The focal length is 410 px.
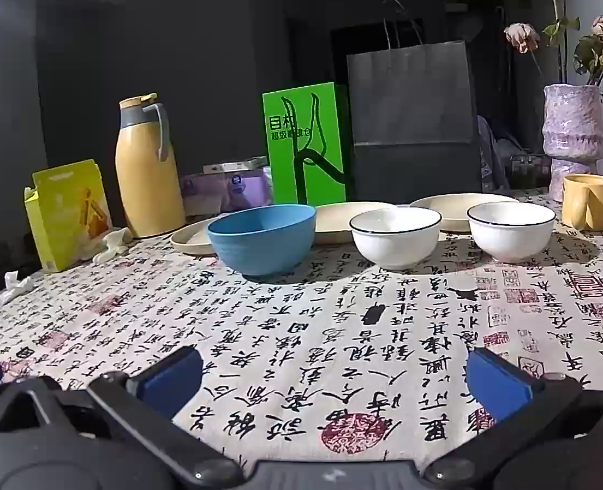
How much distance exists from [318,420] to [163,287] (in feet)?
1.183

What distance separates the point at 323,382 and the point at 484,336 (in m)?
0.146

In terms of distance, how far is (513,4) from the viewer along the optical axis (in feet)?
7.474

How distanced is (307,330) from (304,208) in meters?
0.239

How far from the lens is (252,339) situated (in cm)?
38.1

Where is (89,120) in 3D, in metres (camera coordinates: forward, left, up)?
(3.505, 2.123, 1.232)

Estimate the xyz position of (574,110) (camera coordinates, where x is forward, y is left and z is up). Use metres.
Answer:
(0.626, -0.522, 0.267)

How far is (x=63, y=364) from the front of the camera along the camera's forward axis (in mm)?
365

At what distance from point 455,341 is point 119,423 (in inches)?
12.09

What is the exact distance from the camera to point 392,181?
0.825 meters

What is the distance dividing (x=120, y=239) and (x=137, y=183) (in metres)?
0.133

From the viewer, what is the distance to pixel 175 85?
10.505 ft

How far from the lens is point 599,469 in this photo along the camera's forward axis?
0.140 feet

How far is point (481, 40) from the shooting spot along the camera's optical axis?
278.5 centimetres

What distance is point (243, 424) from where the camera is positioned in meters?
0.262

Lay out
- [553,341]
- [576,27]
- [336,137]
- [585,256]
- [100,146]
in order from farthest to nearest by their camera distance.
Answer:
[100,146], [336,137], [576,27], [585,256], [553,341]

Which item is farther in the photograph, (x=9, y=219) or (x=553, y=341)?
(x=9, y=219)

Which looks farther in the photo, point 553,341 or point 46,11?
point 46,11

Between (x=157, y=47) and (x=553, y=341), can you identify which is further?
(x=157, y=47)

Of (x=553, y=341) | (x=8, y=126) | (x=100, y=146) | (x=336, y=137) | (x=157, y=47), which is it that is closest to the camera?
(x=553, y=341)

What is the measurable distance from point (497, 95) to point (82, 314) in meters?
3.348

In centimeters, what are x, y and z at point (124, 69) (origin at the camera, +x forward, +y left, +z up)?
(326.7, 167.0, 162.0)

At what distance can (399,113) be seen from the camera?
77.9cm
